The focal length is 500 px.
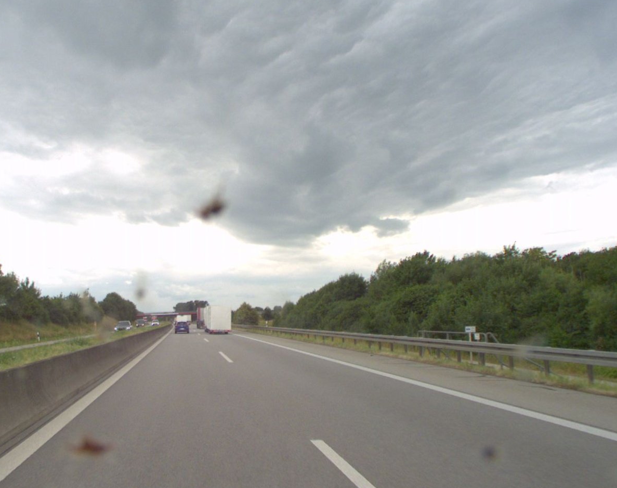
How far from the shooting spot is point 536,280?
5576 centimetres

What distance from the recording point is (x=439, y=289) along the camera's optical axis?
63819 millimetres

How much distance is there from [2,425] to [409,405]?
6536 mm

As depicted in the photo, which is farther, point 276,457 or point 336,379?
point 336,379

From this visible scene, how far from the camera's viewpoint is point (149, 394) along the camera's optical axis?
9497mm

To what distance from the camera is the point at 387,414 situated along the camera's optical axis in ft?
26.6

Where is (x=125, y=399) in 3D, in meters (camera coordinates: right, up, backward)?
(-3.45, -2.88, -8.80)

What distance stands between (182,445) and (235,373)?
8.01 m

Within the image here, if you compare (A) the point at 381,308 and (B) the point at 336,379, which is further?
(A) the point at 381,308

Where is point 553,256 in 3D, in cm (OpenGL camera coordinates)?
(2432, -179, -6136)

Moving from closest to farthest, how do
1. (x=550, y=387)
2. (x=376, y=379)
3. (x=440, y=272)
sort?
(x=550, y=387), (x=376, y=379), (x=440, y=272)

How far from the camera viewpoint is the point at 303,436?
635 cm

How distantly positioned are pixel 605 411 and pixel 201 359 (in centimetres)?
1269

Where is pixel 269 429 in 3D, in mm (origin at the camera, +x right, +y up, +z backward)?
(-541, -2480, -6706)

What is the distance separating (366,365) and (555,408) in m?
7.72

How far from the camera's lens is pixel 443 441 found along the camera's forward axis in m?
6.41

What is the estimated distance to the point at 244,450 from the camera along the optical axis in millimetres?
5555

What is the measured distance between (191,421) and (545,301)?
44927mm

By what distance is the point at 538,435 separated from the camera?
6.91m

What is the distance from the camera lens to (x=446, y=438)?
6505 millimetres

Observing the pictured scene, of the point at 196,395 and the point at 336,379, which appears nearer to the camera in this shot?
the point at 196,395

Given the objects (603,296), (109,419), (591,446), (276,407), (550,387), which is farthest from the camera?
(603,296)

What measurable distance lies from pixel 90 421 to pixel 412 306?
59318mm
